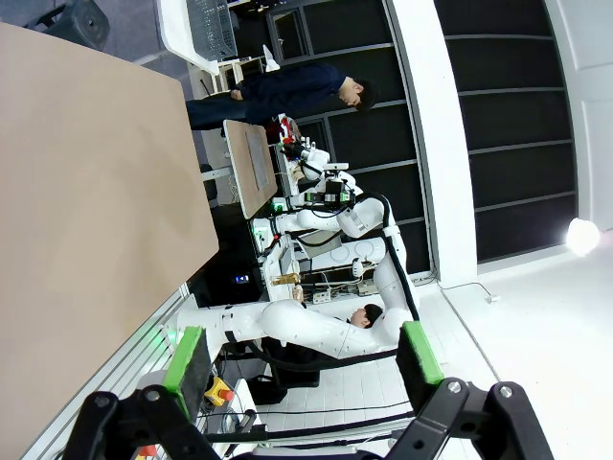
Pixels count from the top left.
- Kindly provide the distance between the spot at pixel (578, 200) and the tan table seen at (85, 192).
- 5.95 m
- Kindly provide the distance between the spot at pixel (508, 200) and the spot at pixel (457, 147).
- 1.16 m
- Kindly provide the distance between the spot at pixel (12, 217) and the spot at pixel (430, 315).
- 4.23 m
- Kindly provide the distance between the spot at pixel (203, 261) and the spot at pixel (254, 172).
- 1.34 m
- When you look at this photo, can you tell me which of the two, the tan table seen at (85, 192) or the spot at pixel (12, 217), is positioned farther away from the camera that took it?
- the tan table seen at (85, 192)
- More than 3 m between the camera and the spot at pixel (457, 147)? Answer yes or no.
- yes
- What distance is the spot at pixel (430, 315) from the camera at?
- 3.99 m
